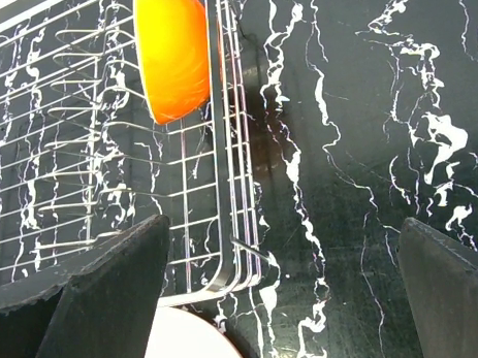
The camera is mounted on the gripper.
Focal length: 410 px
The dish rack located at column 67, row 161 lies ahead of the gripper tips, along the gripper axis, by 228 mm.
Depth-wise, along the approach, the orange bowl located at column 168, row 15 lies in front of the fingers by 191 mm.
In the photo, the orange bowl located at column 168, row 15 is found to the left of the gripper.
The off-center distance of the dish rack from the gripper centerline is 244 mm left.
